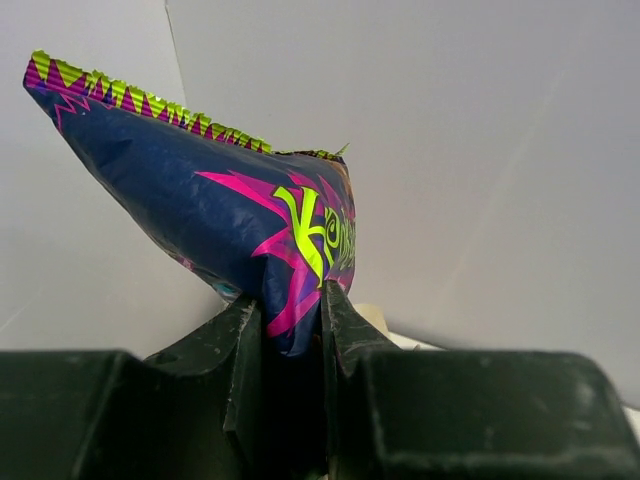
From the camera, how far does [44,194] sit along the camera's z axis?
33.1cm

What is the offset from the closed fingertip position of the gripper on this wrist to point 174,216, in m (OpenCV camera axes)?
(-0.033, -0.024, -0.041)

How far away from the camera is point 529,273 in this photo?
0.51 m

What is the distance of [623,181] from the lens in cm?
38.1

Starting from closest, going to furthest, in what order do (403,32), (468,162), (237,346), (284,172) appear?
(237,346)
(284,172)
(403,32)
(468,162)

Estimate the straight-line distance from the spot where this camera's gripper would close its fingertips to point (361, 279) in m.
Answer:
0.50

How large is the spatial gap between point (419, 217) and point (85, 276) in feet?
1.28

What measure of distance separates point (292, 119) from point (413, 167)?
0.497 feet

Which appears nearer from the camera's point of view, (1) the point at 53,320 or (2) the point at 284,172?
(2) the point at 284,172

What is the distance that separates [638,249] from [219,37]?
0.51 meters

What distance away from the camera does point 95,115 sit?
0.11 m

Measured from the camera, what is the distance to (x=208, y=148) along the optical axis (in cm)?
12.0

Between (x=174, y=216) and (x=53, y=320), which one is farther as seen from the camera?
(x=53, y=320)

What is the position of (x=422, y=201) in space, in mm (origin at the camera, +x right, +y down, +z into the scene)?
(136, -52, 484)

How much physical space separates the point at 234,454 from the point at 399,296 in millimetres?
601

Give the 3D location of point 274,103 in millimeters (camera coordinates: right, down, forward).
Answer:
(-44, -162, 452)

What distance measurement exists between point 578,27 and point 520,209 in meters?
0.19

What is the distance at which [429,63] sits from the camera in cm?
36.5

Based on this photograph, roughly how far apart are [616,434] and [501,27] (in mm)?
380

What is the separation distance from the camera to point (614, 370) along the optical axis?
0.59 metres

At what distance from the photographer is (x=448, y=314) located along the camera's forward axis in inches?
24.84

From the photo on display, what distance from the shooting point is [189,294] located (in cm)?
63.1

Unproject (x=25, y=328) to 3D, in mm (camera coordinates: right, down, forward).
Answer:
(-260, 77, 352)

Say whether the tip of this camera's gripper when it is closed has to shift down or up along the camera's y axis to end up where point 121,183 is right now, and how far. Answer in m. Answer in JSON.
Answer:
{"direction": "up", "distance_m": 0.034}

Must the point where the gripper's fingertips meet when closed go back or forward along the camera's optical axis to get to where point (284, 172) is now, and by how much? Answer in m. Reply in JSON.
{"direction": "back", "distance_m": 0.019}

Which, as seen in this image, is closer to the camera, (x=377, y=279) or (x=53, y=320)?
(x=53, y=320)

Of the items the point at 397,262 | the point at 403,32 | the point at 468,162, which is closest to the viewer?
the point at 403,32
